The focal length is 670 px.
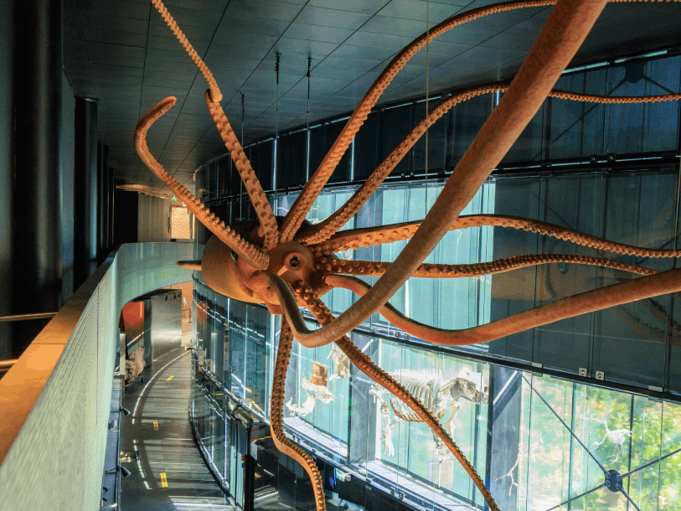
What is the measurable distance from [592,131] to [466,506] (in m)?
4.11

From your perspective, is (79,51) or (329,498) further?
(329,498)

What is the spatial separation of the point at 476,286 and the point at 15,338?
4.73 metres

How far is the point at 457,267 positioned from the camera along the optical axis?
1.17m

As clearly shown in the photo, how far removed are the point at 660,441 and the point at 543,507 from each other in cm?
155

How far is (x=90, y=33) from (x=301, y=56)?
1.77 metres

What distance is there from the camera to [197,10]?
520cm

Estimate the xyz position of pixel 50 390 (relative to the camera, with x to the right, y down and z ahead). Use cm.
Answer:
(-45, 22, 112)

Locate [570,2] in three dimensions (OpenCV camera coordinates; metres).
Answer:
(0.13, -0.14, 0.37)

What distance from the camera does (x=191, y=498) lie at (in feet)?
40.1

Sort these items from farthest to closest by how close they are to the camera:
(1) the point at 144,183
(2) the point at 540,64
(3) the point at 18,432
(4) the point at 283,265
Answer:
1. (1) the point at 144,183
2. (4) the point at 283,265
3. (3) the point at 18,432
4. (2) the point at 540,64

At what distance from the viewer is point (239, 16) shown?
17.4 ft

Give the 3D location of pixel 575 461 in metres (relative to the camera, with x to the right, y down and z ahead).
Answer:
(2.18, 1.93, 5.86)

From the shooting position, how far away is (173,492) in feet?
41.2

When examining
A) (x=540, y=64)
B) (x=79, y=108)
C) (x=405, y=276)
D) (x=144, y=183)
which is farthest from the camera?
(x=144, y=183)

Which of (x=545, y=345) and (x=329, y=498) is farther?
(x=329, y=498)

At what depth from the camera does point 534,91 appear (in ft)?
1.27

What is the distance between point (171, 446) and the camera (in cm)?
1527

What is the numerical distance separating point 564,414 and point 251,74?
15.3 ft

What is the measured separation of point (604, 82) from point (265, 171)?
7.96m

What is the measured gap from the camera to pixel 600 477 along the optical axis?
5.60m

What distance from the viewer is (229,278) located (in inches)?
55.8

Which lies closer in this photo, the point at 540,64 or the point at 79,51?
the point at 540,64
